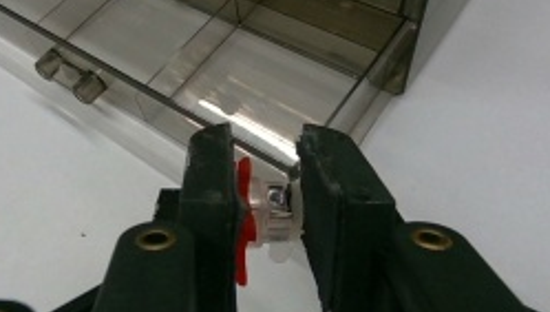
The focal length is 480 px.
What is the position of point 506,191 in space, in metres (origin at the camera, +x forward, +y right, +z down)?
(0.175, 0.080, 0.012)

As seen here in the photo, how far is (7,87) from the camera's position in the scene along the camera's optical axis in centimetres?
21.3

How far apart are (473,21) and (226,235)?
7.73 inches

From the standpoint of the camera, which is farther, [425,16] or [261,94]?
[261,94]

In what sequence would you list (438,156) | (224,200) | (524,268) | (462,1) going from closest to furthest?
(224,200), (524,268), (438,156), (462,1)

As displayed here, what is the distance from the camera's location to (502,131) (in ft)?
0.619

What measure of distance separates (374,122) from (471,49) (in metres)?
0.059

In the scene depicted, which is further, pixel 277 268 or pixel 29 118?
pixel 29 118

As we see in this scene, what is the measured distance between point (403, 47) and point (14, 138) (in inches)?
6.40

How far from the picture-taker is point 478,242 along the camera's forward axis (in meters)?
0.165

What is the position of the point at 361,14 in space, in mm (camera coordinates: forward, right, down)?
(177, 31, -52)

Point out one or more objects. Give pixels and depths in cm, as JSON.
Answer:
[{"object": "small handle", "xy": [71, 76], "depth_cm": 19.1}]

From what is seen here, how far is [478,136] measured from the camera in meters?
0.188

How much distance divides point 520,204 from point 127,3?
0.646ft

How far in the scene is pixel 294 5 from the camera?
0.193 m

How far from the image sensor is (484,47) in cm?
21.2

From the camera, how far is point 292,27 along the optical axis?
0.663 feet

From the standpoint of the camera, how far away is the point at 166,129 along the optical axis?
186 mm
